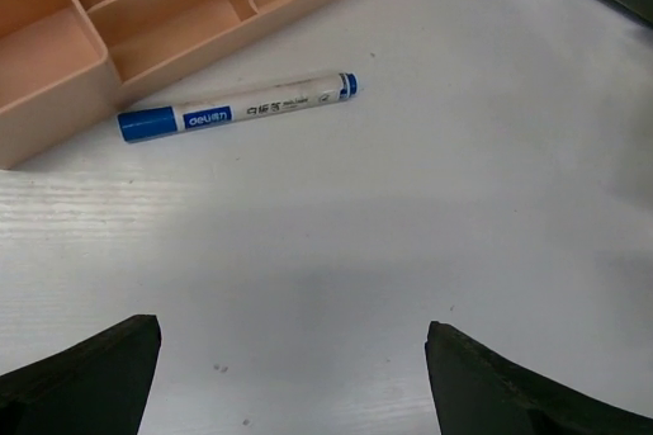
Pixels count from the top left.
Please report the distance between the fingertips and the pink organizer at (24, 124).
16.4 cm
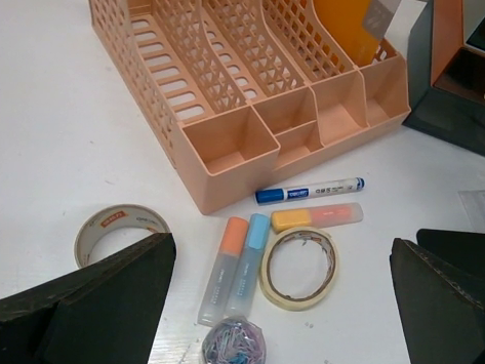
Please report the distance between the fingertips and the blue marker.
34.4 cm
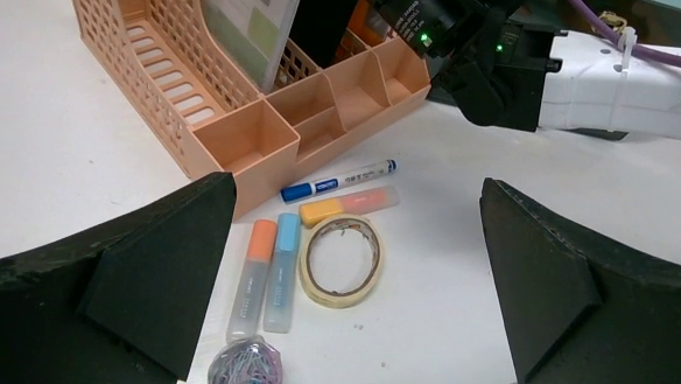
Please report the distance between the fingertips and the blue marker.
37.6 cm
